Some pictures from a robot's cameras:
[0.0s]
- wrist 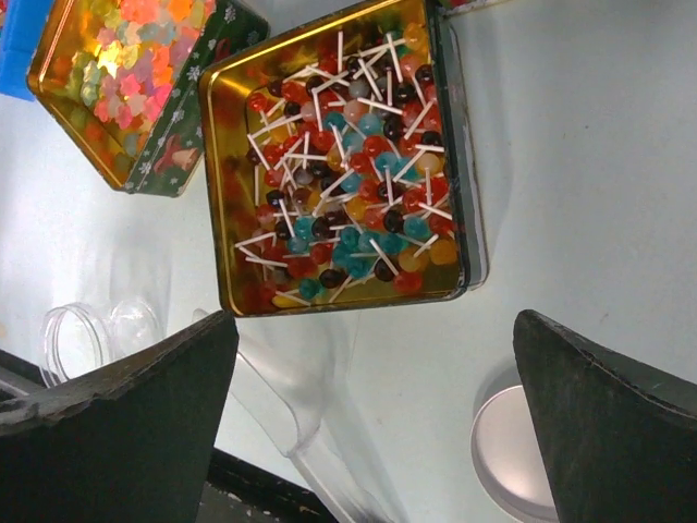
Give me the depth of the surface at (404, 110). Maybe 11.6 inches.
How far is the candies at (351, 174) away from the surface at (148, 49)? Around 9.3 inches.
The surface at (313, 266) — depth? Looks like 13.3 inches.
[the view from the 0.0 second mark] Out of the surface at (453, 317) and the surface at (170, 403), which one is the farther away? The farther one is the surface at (453, 317).
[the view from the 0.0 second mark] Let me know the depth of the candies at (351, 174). 12.4 inches from the camera.
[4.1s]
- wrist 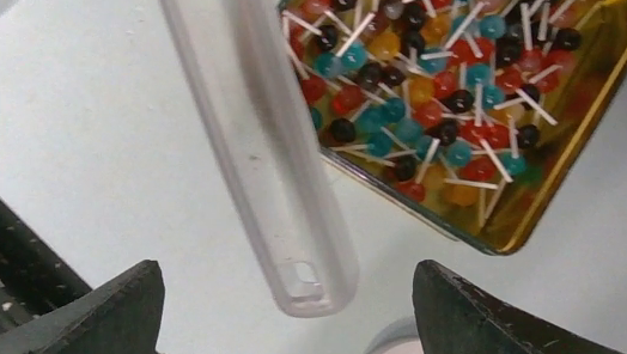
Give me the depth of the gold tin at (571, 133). 11.4 inches, roughly.
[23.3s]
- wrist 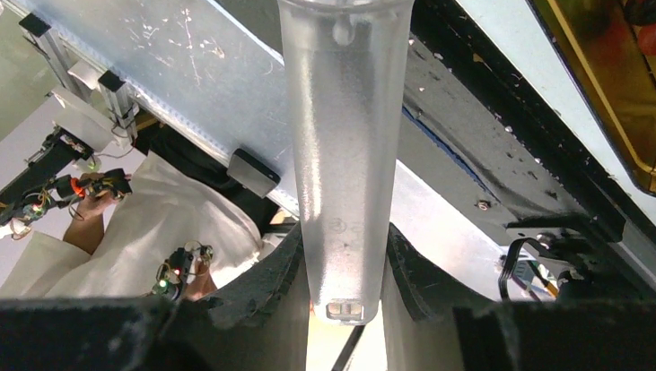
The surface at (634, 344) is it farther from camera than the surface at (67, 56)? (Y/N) N
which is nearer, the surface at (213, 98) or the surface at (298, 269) The surface at (298, 269), it seems.
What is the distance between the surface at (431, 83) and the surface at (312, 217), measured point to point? roughly 6.8 inches
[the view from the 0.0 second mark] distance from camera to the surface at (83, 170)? Estimated at 19.0 inches.
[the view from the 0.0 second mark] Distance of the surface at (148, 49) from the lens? I'd estimate 16.3 inches.
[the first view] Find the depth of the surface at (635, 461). Looks like 3.0 inches.
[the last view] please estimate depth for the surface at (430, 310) About 2.6 inches from the camera.
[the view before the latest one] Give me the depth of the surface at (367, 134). That's 11.8 inches.
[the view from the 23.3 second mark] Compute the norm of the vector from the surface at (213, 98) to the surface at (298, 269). 16.3 inches
